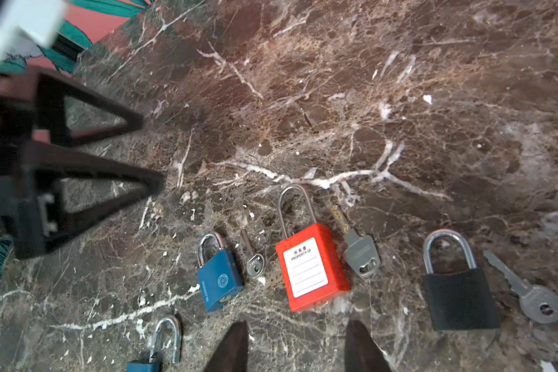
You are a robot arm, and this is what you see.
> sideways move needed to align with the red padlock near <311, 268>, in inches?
0.5 in to the right.
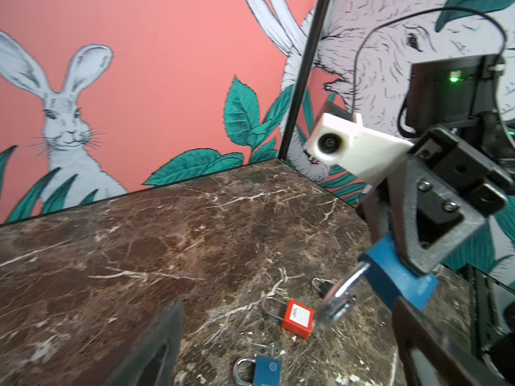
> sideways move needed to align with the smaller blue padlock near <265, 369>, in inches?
1.0 in to the left.
